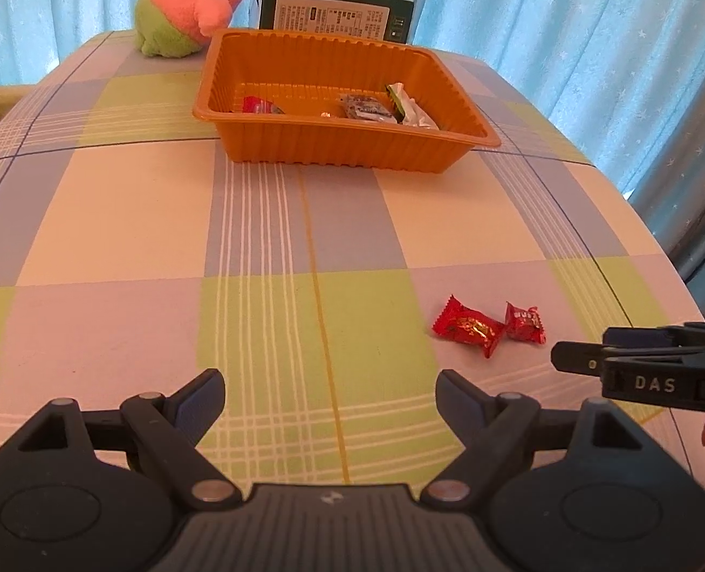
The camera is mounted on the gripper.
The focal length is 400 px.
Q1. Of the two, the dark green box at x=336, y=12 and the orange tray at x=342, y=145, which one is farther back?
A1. The dark green box.

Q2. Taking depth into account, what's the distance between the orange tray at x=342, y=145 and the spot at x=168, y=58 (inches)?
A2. Approx. 13.9in.

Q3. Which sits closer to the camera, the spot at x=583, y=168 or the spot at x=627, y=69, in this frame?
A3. The spot at x=583, y=168.

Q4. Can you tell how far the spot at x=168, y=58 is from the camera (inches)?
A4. Approx. 18.4in.

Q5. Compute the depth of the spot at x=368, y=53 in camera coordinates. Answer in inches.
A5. Approx. 16.9in.

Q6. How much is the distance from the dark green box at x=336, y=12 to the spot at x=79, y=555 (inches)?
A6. Approx. 21.8in.

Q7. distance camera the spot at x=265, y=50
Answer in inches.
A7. Approx. 15.8in.

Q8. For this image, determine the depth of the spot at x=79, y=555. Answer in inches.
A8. Approx. 1.5in.

